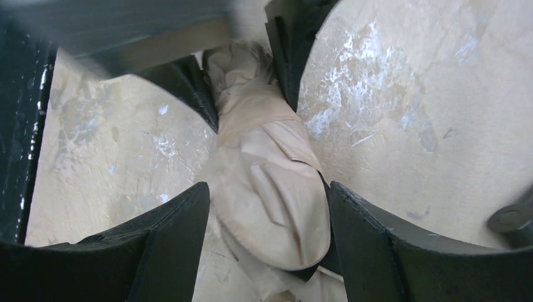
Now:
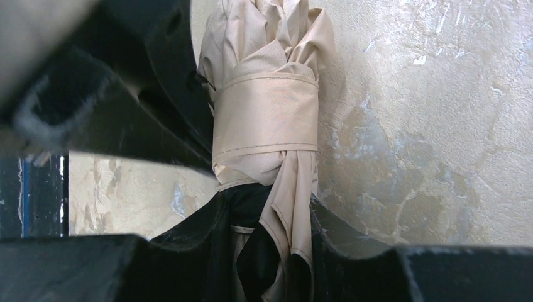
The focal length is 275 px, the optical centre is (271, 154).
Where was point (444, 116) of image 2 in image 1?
[415, 40]
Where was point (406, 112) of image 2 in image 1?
[396, 35]
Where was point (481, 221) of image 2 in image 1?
[423, 101]
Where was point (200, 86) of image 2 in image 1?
moved
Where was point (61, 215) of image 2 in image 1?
[42, 82]
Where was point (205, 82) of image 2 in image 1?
moved
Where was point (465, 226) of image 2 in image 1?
[416, 103]
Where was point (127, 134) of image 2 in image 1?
moved
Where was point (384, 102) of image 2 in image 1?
[384, 26]
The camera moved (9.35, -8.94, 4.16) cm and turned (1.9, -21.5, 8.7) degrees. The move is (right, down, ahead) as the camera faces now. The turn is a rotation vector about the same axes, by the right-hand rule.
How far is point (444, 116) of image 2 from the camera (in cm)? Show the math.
Match in image 1: (415, 40)
Lens distortion: small
Without the rotation = (415, 40) rotated by (-1.9, 21.5, -8.7) degrees = (555, -21)
Parallax in y = -21 - 116 = -137 px
Pixels from centre = -21 - 154 = -175 px
Depth = (focal length * move down - pixels from centre * move ahead) / parallax = (275 * (-8.94) - (-175) * 4.16) / (-137) = (-2458.5 - (-728)) / (-137) = -1730.5 / (-137) = 12.6 cm
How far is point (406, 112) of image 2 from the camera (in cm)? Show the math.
Match in image 1: (396, 35)
Lens distortion: small
Without the rotation = (396, 35) rotated by (-1.9, 21.5, -8.7) degrees = (523, -17)
Parallax in y = -17 - 112 = -129 px
Pixels from centre = -17 - 154 = -171 px
Depth = (focal length * move down - pixels from centre * move ahead) / parallax = (275 * (-8.94) - (-171) * 4.16) / (-129) = (-2458.5 - (-711.36)) / (-129) = -1747.14 / (-129) = 13.5 cm
